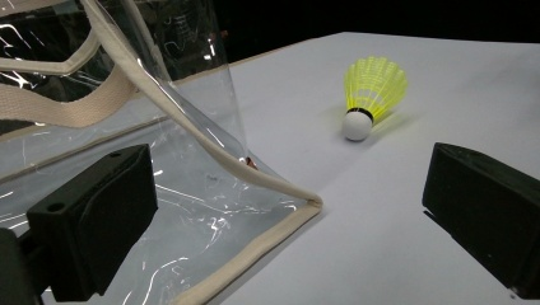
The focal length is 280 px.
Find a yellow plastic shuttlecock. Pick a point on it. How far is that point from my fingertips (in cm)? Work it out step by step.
Where the fingertips would meet: at (295, 168), depth: about 11.2 cm
Yellow plastic shuttlecock: at (376, 79), depth: about 26.5 cm
Ahead = object depth - fingertip depth = 26.5 - 11.2 = 15.3 cm
Right of the fingertips: about 9.3 cm
Down from the fingertips: about -7.7 cm
Distance = sqrt(ahead^2 + right^2 + down^2) = sqrt(15.3^2 + 9.3^2 + (-7.7)^2) = 19.5 cm
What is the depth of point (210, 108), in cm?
35.5
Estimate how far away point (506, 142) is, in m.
0.233
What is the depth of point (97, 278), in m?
0.063
